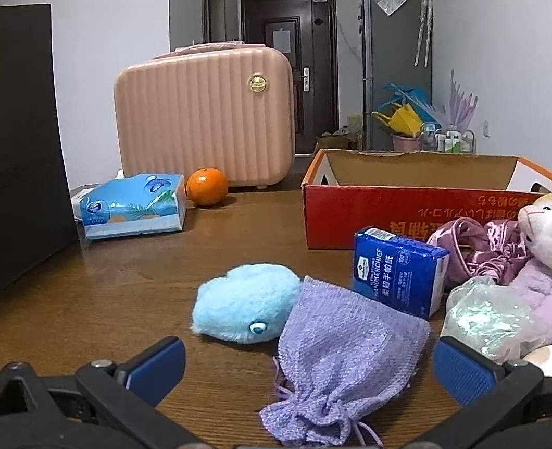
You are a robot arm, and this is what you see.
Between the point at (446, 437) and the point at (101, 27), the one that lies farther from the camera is the point at (101, 27).
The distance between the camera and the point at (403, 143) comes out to 106 inches.
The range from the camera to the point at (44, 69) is 16 inches.
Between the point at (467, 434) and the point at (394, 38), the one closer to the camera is the point at (467, 434).
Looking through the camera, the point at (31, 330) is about 12 inches away.
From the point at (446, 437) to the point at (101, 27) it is 128 inches.
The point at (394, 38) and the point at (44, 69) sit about 116 inches from each other.
